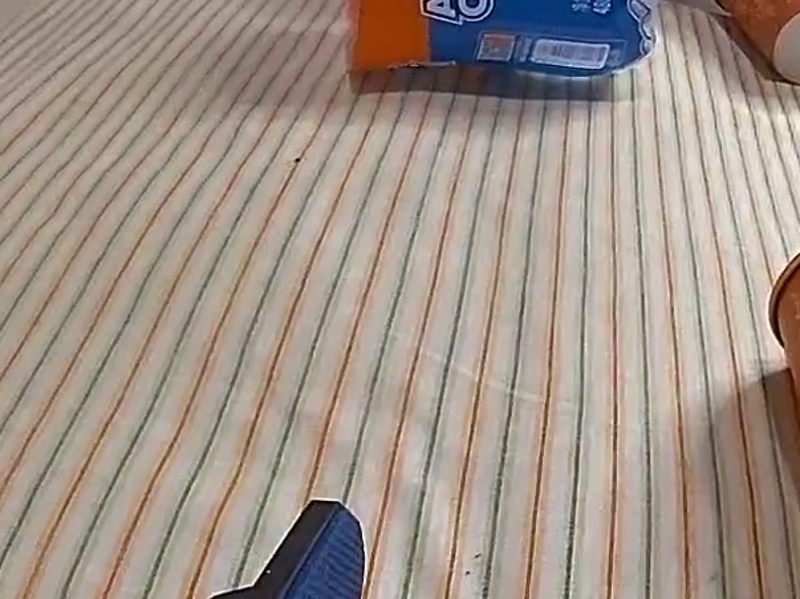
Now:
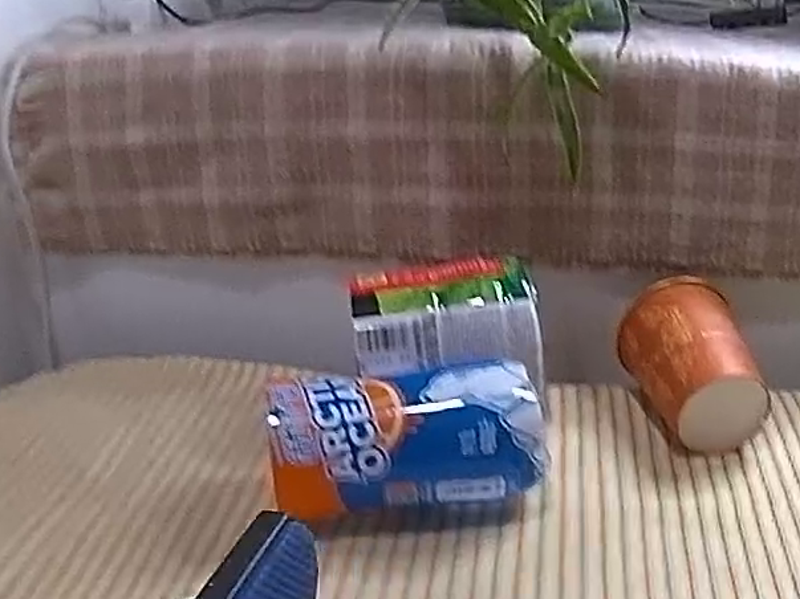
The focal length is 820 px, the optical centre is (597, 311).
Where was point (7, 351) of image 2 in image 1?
out of view
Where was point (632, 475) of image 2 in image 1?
[721, 84]
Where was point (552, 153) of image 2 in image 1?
out of view
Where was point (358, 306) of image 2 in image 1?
out of view
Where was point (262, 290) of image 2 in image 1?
out of view
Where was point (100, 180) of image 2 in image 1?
out of view
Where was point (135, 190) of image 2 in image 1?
out of view
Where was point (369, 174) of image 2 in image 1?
out of view
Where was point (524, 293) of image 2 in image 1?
out of view
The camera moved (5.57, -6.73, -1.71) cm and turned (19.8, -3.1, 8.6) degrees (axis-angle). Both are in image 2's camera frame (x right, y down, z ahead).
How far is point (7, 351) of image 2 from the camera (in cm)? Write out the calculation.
In image 1: out of view, so can't triangulate
Estimated depth ≈ 46.3 cm
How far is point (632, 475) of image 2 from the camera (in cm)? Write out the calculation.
In image 1: (721, 84)
Lens distortion: too large to triangulate
Estimated depth ≈ 40.8 cm
